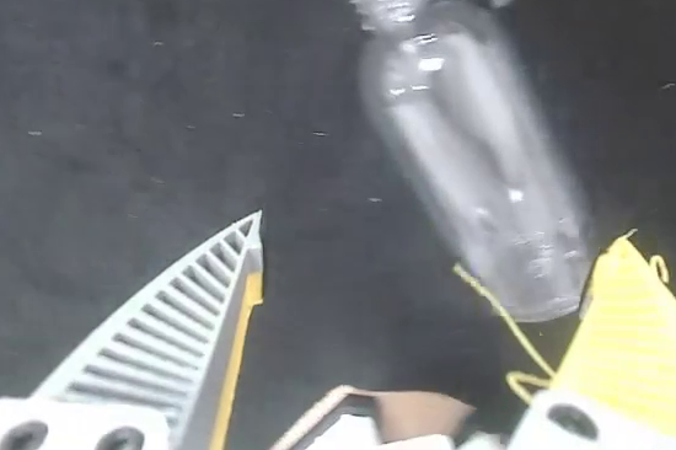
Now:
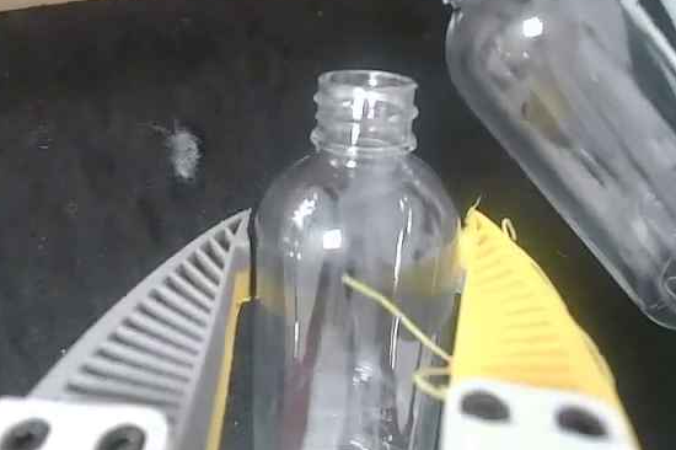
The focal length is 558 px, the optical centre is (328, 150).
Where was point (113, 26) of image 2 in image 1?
out of view
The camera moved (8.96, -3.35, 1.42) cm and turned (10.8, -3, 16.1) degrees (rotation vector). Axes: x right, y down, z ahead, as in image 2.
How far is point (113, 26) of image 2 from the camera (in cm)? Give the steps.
In image 1: out of view, so can't triangulate
Estimated depth ≈ 15.3 cm
